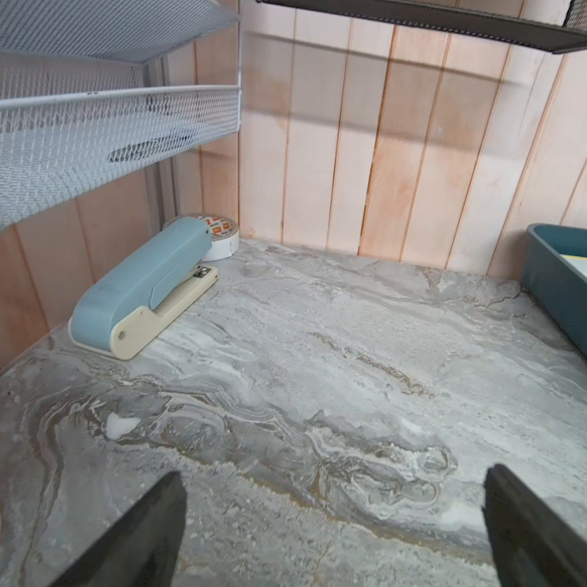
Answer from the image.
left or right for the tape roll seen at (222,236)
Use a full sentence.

Relative to the end effector, the tape roll seen at (222,236) falls on the left.

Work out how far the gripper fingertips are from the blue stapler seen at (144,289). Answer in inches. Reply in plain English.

Straight-line range from the fingertips to the blue stapler seen at (144,289): 9.9 in.

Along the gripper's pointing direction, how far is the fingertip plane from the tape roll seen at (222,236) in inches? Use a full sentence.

Depth-wise, along the approach, the tape roll seen at (222,236) lies in front of the fingers by 13.9 in.

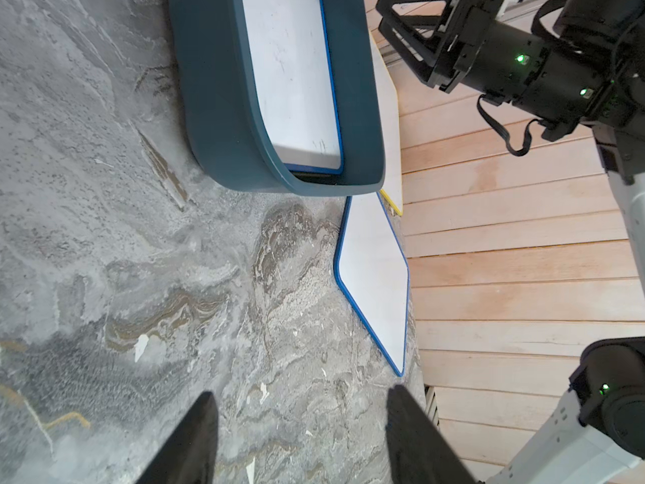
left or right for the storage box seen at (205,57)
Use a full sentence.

Relative to the end effector, the storage box seen at (205,57) falls on the left.

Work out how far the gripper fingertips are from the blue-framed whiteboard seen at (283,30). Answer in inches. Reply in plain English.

Straight-line range from the fingertips to the blue-framed whiteboard seen at (283,30): 11.6 in.

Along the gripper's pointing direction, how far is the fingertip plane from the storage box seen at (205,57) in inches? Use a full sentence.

Depth-wise, along the approach, the storage box seen at (205,57) lies in front of the fingers by 5.5 in.

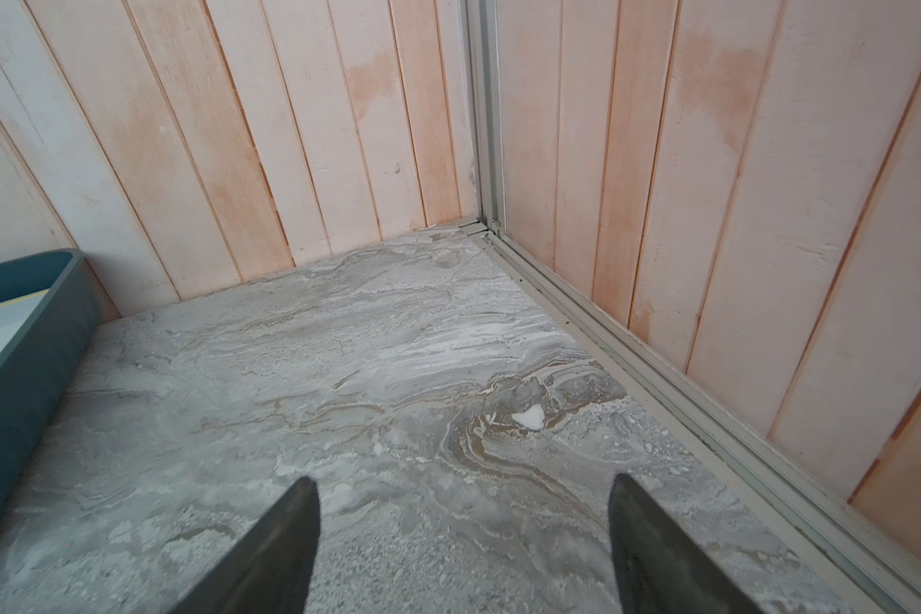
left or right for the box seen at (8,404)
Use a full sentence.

Relative to the end effector, the box seen at (8,404) falls on the left.

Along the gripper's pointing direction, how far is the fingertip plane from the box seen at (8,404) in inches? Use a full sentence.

Depth-wise, along the approach, the box seen at (8,404) lies in front of the fingers by 5.1 in.

